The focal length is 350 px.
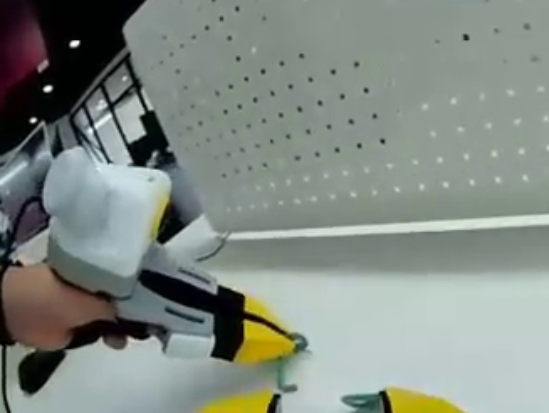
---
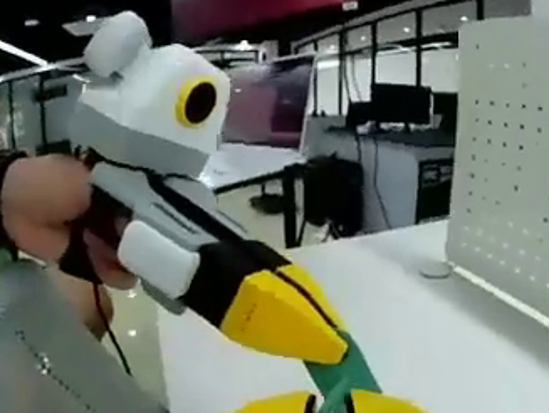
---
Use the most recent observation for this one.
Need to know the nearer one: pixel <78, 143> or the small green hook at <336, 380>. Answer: The small green hook at <336, 380>
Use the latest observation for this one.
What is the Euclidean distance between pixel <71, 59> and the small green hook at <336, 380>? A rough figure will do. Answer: 7255 mm
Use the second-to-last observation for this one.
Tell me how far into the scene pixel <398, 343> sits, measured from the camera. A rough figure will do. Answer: 225 mm
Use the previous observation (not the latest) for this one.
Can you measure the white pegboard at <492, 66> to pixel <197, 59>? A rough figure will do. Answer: 325 mm
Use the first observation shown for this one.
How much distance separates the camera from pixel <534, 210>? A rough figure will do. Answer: 258 mm
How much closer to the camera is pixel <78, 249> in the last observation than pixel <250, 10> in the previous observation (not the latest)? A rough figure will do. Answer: 153 mm
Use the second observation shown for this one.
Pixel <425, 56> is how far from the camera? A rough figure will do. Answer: 3996 mm
